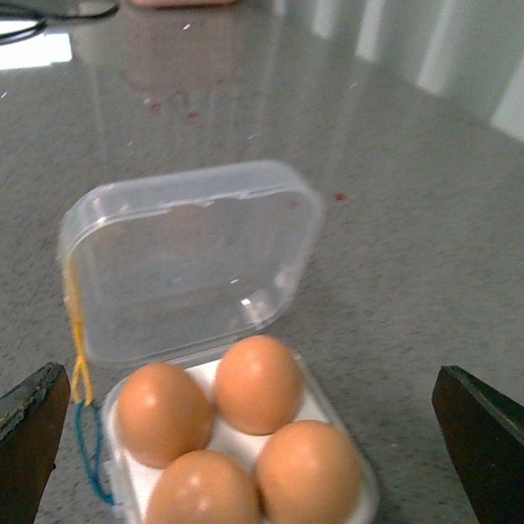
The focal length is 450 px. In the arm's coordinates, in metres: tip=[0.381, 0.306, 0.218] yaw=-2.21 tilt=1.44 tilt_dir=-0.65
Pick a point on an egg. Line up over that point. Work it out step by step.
Egg: at (165, 415)
Where the gripper would land: below the picture
Gap right in the picture ≈ -0.022 m
Gap up in the picture ≈ 0.045 m
Picture right, in the arm's axes = (cos(yaw), sin(yaw)) = (cos(-2.21), sin(-2.21)) = (-0.597, -0.803)
Picture up, in the arm's axes = (-sin(yaw), cos(yaw)) = (0.803, -0.597)
Move = gap right × picture right + gap up × picture up = -0.022 × (-0.597, -0.803) + 0.045 × (0.803, -0.597) = (0.049, -0.009) m
Goal = tip + move = (0.381, 0.306) + (0.049, -0.009) = (0.430, 0.297) m
Length of the move = √(0.049² + (-0.009)²) = 0.050 m
Already lined up (within 0.02 m)? 0.050 ≥ 0.02, so no
